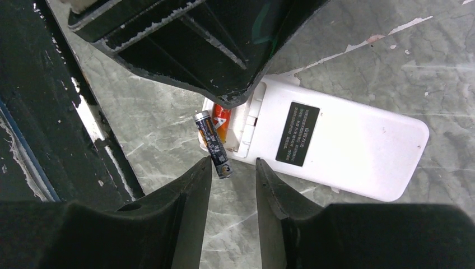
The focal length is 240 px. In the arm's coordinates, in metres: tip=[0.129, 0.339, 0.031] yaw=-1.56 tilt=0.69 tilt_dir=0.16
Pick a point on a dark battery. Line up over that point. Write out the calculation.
Dark battery: at (203, 121)
Spot straight below the gripper: (232, 163)
Gap right in the picture ≈ -0.016 m
Gap up in the picture ≈ 0.026 m
Picture right, in the arm's axes = (cos(yaw), sin(yaw)) = (cos(-1.56), sin(-1.56)) = (0.011, -1.000)
Picture up, in the arm's axes = (-sin(yaw), cos(yaw)) = (1.000, 0.011)
Move = gap right * picture right + gap up * picture up = -0.016 * (0.011, -1.000) + 0.026 * (1.000, 0.011) = (0.026, 0.016) m
Goal = tip + move = (0.129, 0.339) + (0.026, 0.016) = (0.155, 0.355) m
Length of the move = sqrt(0.026^2 + 0.016^2) = 0.031 m
Lined up to begin with (within 0.02 m)? 0.031 >= 0.02, so no
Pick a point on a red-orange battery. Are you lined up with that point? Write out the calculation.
Red-orange battery: at (223, 117)
Spot straight below the gripper: (232, 163)
Gap right in the picture ≈ -0.007 m
Gap up in the picture ≈ 0.027 m
Picture right, in the arm's axes = (cos(yaw), sin(yaw)) = (cos(-1.56), sin(-1.56)) = (0.011, -1.000)
Picture up, in the arm's axes = (-sin(yaw), cos(yaw)) = (1.000, 0.011)
Move = gap right * picture right + gap up * picture up = -0.007 * (0.011, -1.000) + 0.027 * (1.000, 0.011) = (0.027, 0.007) m
Goal = tip + move = (0.129, 0.339) + (0.027, 0.007) = (0.156, 0.346) m
Length of the move = sqrt(0.027^2 + 0.007^2) = 0.028 m
Lined up (within 0.02 m)? 0.028 >= 0.02, so no
